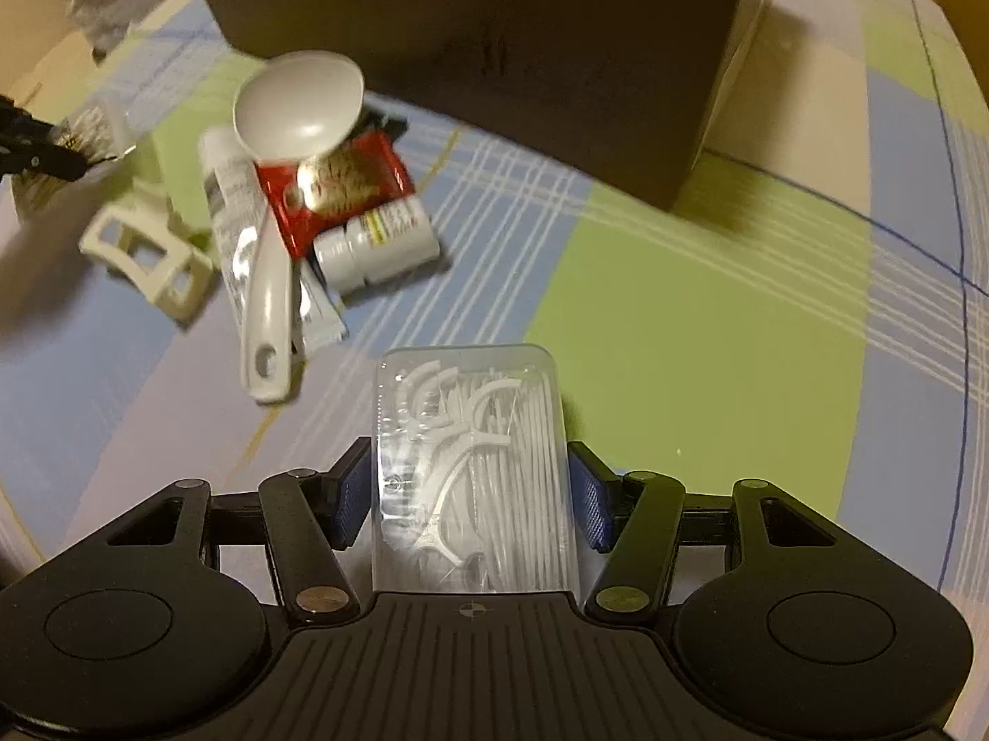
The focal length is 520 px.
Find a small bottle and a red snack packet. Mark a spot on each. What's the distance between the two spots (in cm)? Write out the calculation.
Small bottle: at (387, 240), depth ~ 19.2 cm
Red snack packet: at (319, 194), depth ~ 19.6 cm
Offset across the image ~ 3.6 cm
Depth offset = 19.6 - 19.2 = 0.4 cm
Distance = sqrt(offset across the image**2 + depth offset**2) = sqrt(3.6**2 + 0.4**2) = 3.6 cm
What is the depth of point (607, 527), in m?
0.093
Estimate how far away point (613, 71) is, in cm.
16.6
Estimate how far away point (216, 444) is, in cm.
18.3
